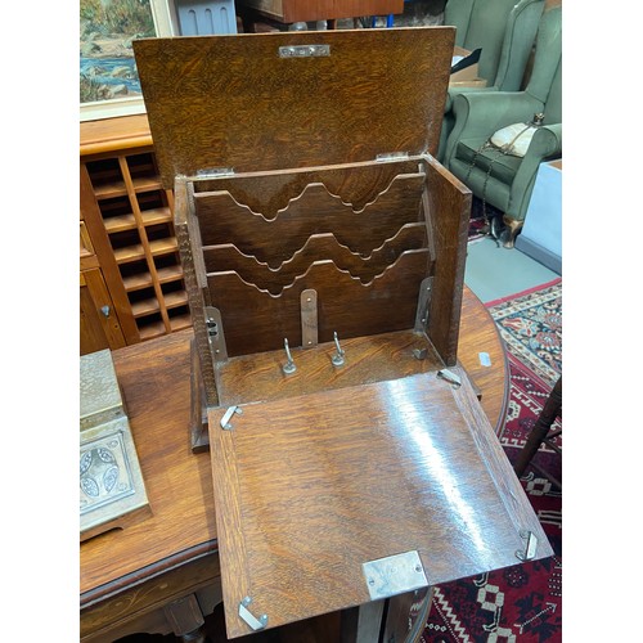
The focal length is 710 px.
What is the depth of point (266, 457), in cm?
91.9
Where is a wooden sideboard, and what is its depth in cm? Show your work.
Location: (126, 238)
Edges: (116, 120), (134, 341)
Apparent span = sqrt((134 - 116)**2 + (341 - 120)**2) = 222 px
Actual span ~ 49.4 cm
Depth = focal length * actual span / apparent span = 710 * 49.4 / 222 = 158.0 cm
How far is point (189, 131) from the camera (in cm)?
98.1
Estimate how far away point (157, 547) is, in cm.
92.8
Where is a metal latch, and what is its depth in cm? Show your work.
Location: (304, 50)
Edges: (279, 52), (329, 50)
Apparent span = sqrt((329 - 279)**2 + (52 - 50)**2) = 50 px
Actual span ~ 6.7 cm
Depth = focal length * actual span / apparent span = 710 * 6.7 / 50 = 95.1 cm
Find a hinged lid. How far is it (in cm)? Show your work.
Location: (360, 498)
Edges: (219, 524), (512, 472)
Apparent span = sqrt((512 - 219)**2 + (524 - 472)**2) = 298 px
Actual span ~ 36.8 cm
Depth = focal length * actual span / apparent span = 710 * 36.8 / 298 = 87.7 cm
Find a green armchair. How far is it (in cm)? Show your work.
Location: (503, 112)
Edges: (485, 202), (560, 7)
Apparent span = sqrt((560 - 485)**2 + (202 - 7)**2) = 209 px
Actual span ~ 75.5 cm
Depth = focal length * actual span / apparent span = 710 * 75.5 / 209 = 256.5 cm
